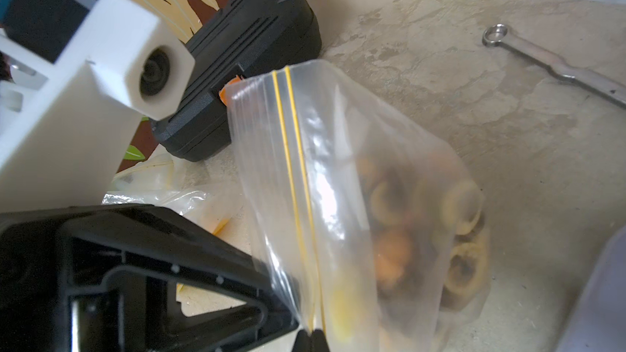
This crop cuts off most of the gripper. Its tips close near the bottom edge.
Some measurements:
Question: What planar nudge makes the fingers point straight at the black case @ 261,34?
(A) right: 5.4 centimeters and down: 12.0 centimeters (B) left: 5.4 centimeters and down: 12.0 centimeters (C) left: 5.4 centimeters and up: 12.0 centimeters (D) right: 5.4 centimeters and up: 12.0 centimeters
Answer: C

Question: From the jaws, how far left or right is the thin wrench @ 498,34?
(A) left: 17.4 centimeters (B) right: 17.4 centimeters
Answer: B

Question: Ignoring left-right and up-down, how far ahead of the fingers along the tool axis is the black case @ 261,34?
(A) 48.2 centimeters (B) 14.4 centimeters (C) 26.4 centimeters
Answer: C

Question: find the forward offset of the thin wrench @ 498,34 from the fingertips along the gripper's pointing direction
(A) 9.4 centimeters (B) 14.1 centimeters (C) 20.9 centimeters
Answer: C

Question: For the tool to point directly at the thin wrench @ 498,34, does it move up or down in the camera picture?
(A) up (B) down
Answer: A

